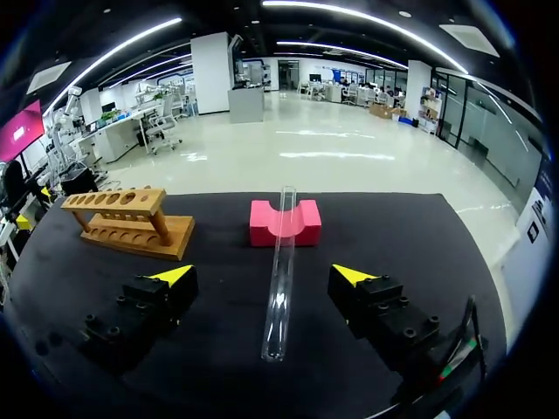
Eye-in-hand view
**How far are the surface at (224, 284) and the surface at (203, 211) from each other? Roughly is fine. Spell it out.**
Thirteen centimetres

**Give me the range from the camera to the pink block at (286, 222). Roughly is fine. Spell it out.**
Twenty-two centimetres

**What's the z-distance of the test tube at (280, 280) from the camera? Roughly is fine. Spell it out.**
Eighteen centimetres

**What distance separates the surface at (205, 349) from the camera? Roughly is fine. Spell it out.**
Twelve centimetres

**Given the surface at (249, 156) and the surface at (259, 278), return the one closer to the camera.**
The surface at (259, 278)

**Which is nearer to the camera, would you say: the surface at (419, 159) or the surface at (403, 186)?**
The surface at (403, 186)

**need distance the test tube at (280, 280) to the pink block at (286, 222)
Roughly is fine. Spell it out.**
Seven centimetres

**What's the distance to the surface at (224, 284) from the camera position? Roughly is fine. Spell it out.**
Eighteen centimetres

